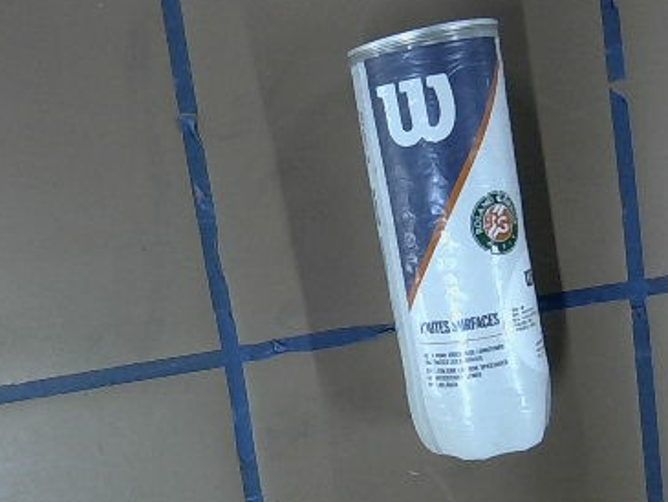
* **tennis ball can (x, y):** (454,266)
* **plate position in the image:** not in the image
